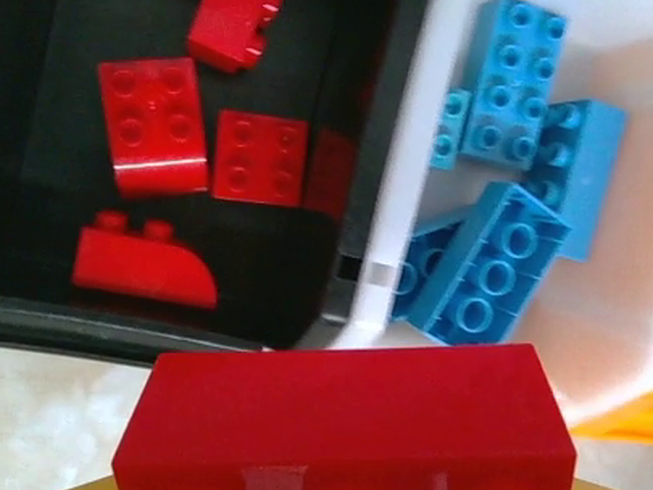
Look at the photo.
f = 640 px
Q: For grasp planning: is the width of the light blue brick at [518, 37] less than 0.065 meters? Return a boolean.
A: True
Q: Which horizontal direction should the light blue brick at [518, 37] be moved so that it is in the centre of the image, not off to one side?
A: Left
